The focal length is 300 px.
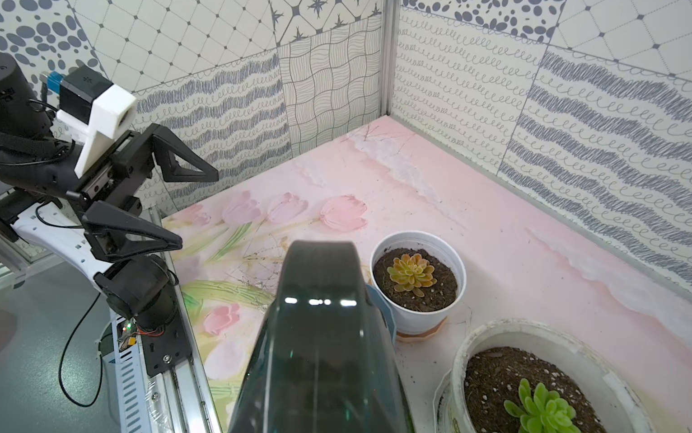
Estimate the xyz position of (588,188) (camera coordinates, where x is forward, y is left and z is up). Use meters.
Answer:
(0.633, -0.450, 0.048)

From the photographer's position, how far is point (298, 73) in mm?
766

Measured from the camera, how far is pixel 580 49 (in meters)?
0.555

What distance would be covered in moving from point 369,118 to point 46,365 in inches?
37.94

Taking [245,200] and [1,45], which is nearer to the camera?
[1,45]

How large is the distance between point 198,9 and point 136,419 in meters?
0.673

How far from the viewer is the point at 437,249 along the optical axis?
485mm

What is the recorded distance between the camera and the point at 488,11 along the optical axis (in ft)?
2.113

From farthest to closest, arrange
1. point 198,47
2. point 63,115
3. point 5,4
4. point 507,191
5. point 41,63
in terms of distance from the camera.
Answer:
point 507,191 > point 198,47 > point 41,63 > point 5,4 > point 63,115

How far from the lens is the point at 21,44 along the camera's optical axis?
1.419 feet

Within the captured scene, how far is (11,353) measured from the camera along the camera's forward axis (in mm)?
467

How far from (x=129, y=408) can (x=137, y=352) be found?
0.083 m

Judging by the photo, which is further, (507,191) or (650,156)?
(507,191)

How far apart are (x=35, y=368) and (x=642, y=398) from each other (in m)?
0.923

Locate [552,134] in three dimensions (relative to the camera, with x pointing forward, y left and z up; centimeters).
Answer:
(64.4, -39.3, 14.7)

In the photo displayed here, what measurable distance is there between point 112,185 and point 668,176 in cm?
77.8

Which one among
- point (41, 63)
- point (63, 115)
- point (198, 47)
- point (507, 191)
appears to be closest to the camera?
point (63, 115)

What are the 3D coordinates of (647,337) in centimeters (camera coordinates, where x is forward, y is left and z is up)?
(51.1, -44.4, -16.9)

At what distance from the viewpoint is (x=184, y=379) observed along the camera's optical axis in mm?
452

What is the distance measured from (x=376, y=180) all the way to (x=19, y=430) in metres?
0.772

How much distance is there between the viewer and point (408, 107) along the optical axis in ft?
3.044

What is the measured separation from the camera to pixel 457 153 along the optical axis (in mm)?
838

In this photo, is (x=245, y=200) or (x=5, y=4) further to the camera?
(x=245, y=200)
